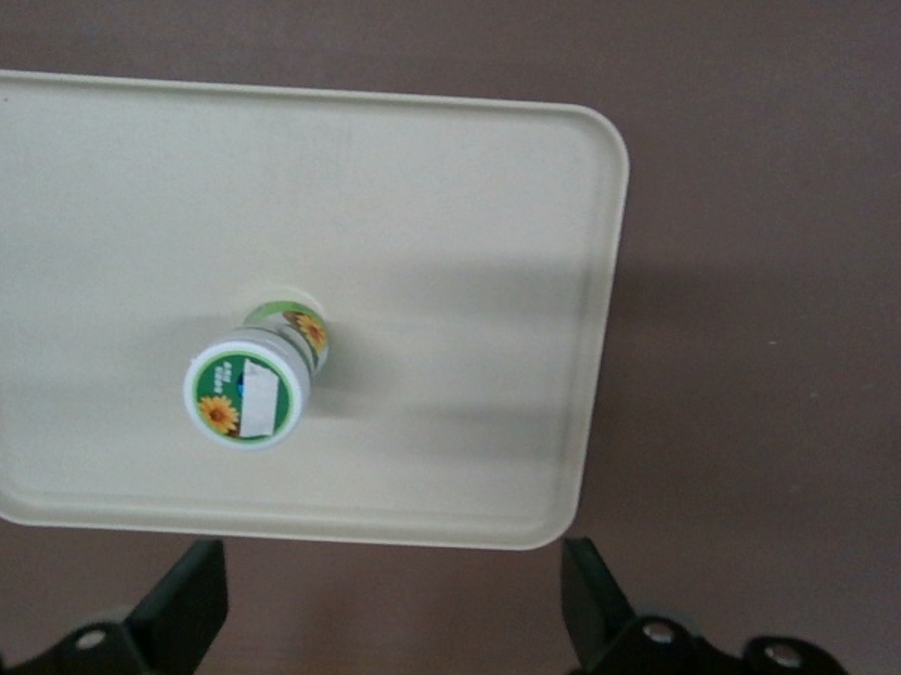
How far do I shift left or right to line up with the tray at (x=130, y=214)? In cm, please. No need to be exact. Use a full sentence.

The arm's lateral step to align the jaws with the tray at (x=130, y=214) is 16 cm to the left.

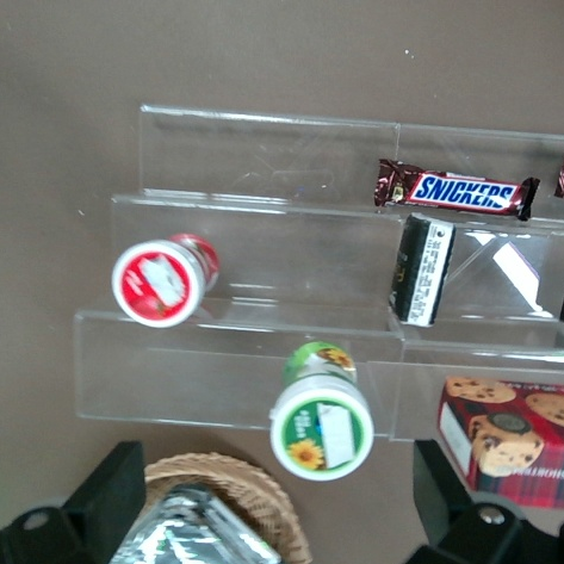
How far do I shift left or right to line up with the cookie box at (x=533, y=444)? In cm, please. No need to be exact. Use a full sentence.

The arm's lateral step to align the jaws with the cookie box at (x=533, y=444) is 13 cm to the right.

